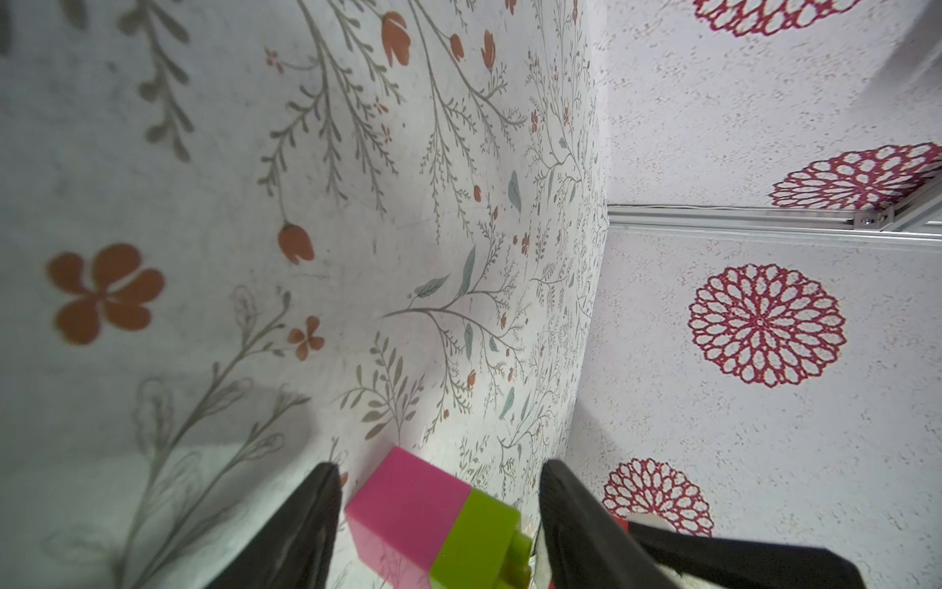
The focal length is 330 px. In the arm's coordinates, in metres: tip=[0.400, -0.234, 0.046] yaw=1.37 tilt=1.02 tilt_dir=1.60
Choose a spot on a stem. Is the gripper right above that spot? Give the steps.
Stem: at (476, 540)
Spot straight below the gripper: (350, 428)
Offset right in the image ≈ 0.006 m
Offset up in the image ≈ -0.025 m
Image right, in the arm's axes = (cos(yaw), sin(yaw)) = (cos(1.37), sin(1.37)) = (0.199, 0.980)
Image up, in the arm's axes = (-sin(yaw), cos(yaw)) = (-0.980, 0.199)
Move = offset right × image right + offset up × image up = 0.006 × (0.199, 0.980) + (-0.025) × (-0.980, 0.199) = (0.026, 0.001) m
New position = tip + move = (0.400, -0.234) + (0.026, 0.001) = (0.426, -0.233) m
Length of the move = √(0.026² + 0.001²) = 0.026 m
Lined up (within 0.02 m)? 0.026 ≥ 0.02, so no
